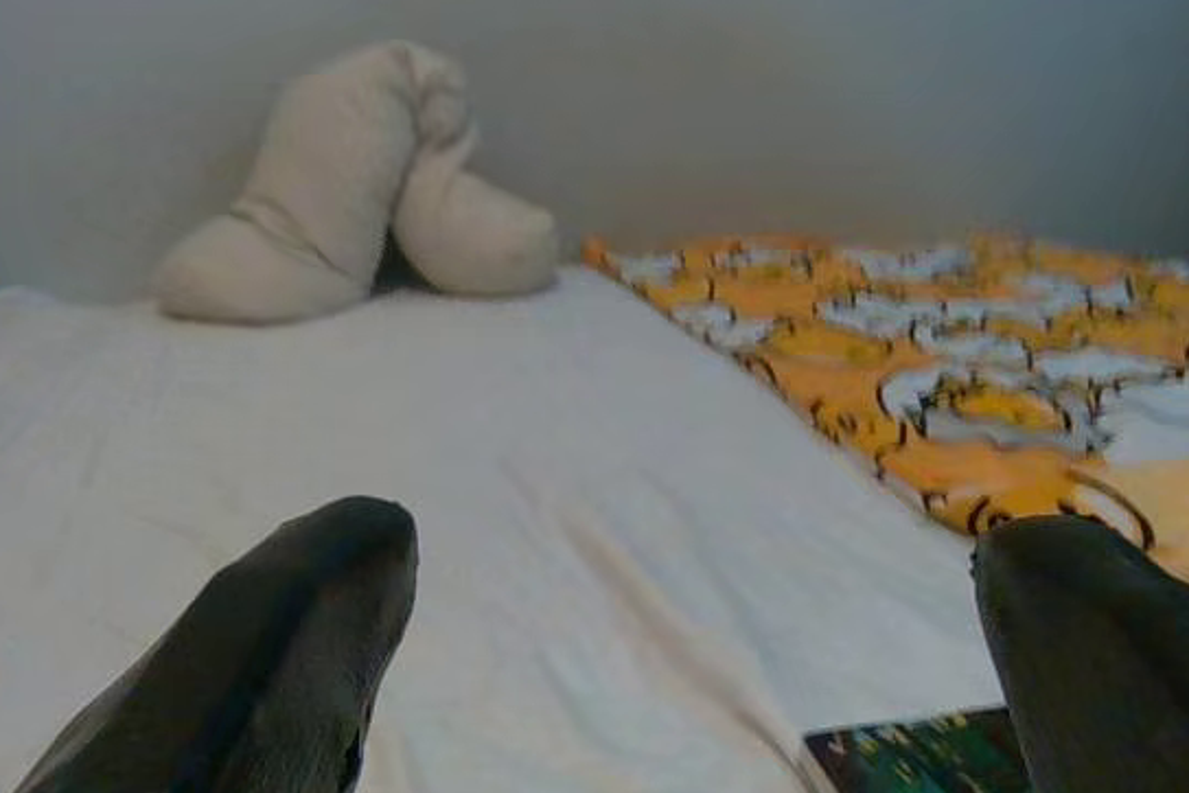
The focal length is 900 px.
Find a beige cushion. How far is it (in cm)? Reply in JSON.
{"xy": [342, 187], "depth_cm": 100.5}
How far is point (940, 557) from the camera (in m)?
0.545
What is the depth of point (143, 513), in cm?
57.5
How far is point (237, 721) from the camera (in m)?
0.062
